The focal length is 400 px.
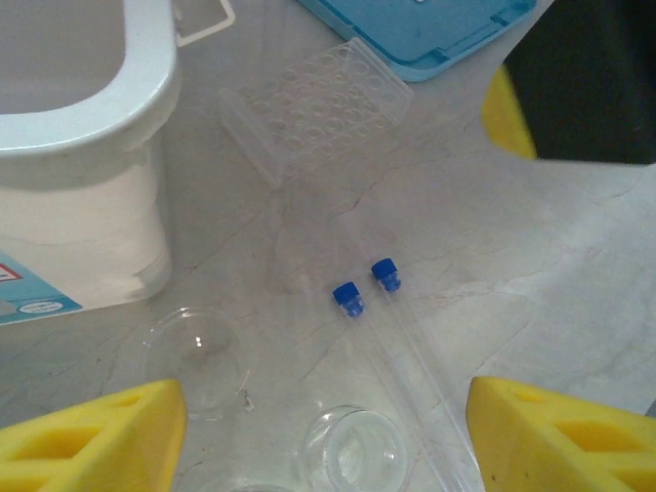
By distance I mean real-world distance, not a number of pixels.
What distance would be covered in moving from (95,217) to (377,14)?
1.226 feet

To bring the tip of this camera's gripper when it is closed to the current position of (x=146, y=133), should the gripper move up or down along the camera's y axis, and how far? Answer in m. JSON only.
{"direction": "up", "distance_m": 0.064}

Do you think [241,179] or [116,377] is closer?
[116,377]

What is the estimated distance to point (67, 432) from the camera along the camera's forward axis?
0.070 metres

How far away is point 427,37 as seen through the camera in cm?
40.2

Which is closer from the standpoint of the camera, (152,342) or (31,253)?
(31,253)

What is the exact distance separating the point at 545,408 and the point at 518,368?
221mm

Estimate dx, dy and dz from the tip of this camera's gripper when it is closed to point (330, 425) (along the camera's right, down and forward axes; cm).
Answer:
(0.4, 6.8, 14.0)

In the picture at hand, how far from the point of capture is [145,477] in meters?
0.074

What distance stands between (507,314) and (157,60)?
269 millimetres

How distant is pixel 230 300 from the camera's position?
256 mm

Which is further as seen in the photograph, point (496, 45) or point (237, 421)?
point (496, 45)

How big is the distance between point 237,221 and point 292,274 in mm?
54

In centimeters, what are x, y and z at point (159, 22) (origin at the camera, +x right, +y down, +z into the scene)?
(-4.6, -6.4, 11.3)

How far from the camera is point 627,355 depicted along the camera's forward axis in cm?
28.6

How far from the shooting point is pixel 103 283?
199 mm

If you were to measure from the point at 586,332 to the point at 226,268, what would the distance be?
0.260 metres

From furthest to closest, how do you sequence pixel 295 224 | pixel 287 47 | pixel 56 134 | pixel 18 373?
pixel 287 47 → pixel 295 224 → pixel 18 373 → pixel 56 134

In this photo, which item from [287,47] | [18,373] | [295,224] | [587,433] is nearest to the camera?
[587,433]

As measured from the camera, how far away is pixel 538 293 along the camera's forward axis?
296 millimetres

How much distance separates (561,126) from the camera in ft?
0.424

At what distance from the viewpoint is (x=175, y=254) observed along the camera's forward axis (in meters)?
0.263

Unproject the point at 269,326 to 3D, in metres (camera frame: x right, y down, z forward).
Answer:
(-0.033, 0.050, 0.253)

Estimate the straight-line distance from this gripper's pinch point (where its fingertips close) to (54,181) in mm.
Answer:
96

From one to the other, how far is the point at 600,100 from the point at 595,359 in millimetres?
231

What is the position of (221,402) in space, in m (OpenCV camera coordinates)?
(-0.057, 0.089, 0.229)

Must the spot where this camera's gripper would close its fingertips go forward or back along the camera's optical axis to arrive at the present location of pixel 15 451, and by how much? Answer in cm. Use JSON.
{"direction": "back", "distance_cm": 3.0}
